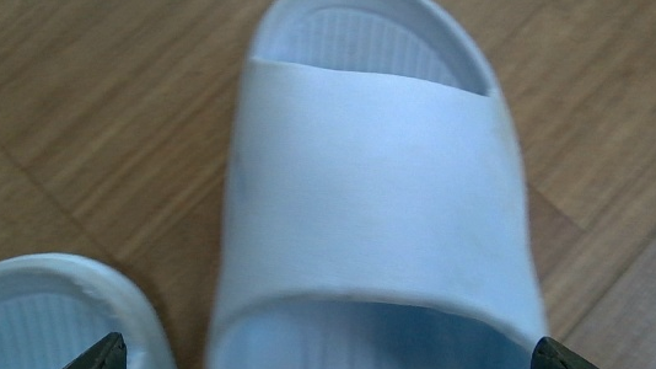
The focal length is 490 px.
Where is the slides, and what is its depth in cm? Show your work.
Location: (381, 186)
Edge pixels: (222, 250), (530, 250)
Apparent span = 530 - 222 = 308 px
Real span ~ 7.9 cm
Depth = focal length * real span / apparent span = 490 * 7.9 / 308 = 12.6 cm
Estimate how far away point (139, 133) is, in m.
0.176
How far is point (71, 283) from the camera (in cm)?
14.2
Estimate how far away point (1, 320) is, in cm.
14.3
